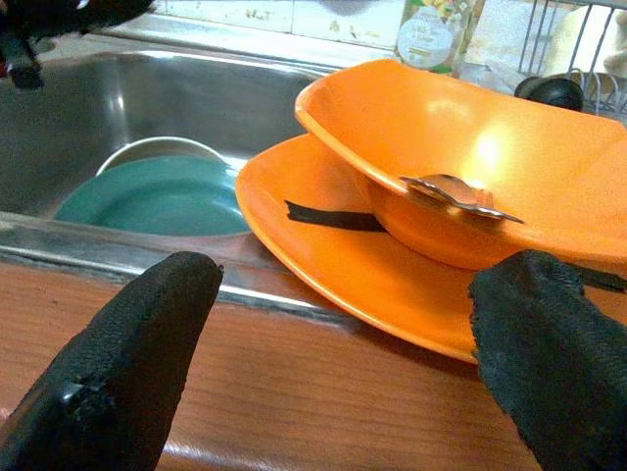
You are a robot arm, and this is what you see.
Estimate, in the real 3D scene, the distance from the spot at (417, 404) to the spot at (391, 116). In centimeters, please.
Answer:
18.1 cm
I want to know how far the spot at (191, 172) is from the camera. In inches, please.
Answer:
17.1 in
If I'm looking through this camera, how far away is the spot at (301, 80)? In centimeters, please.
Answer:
49.1 cm
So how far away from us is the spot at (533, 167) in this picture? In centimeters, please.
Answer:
24.5 cm
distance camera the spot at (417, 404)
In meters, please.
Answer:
0.142 m
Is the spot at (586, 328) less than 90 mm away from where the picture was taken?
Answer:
yep
